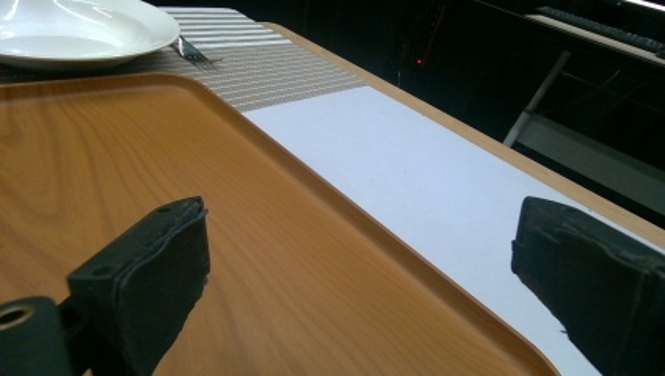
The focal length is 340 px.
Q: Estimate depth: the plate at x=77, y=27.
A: 35.9 centimeters, roughly.
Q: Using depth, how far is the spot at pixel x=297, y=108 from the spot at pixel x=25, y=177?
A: About 22.5 centimeters.
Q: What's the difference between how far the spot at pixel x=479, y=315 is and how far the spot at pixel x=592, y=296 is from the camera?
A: By about 11.8 centimeters.
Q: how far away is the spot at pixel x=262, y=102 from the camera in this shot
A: It's about 34.4 centimeters away.
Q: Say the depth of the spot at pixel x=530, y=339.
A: Around 19.6 centimeters.
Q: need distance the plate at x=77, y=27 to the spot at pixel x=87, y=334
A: 42.6 centimeters
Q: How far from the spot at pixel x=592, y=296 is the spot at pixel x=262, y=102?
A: Roughly 32.1 centimeters.
